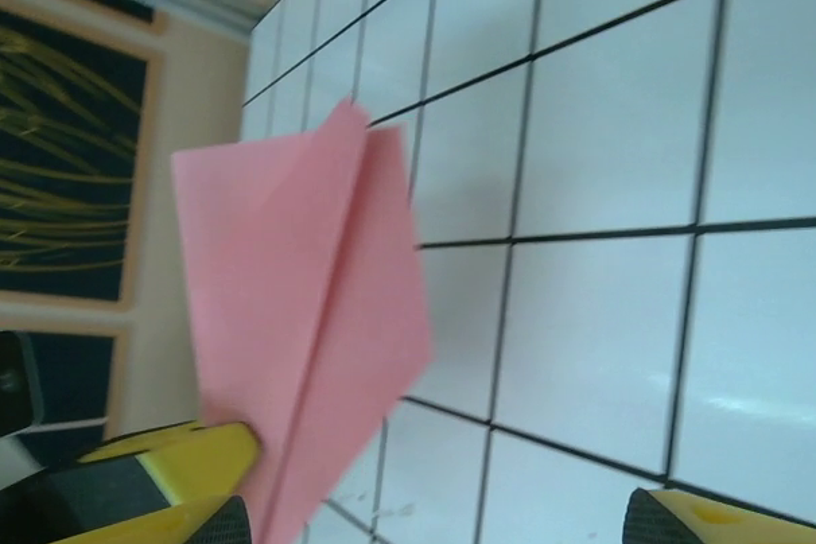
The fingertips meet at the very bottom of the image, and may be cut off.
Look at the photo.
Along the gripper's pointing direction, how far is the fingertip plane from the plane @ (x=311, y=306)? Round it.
Looks like 0.12 m.
